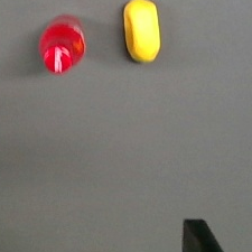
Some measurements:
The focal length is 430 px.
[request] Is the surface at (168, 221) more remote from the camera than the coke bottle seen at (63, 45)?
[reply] Yes.
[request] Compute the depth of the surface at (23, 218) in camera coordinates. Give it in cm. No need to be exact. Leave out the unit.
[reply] 66
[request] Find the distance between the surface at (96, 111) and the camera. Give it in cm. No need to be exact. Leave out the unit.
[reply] 61
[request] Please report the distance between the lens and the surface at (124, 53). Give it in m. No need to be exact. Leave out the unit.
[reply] 0.59
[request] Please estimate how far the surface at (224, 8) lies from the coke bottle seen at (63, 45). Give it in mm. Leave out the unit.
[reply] 273
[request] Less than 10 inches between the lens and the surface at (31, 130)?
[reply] No.
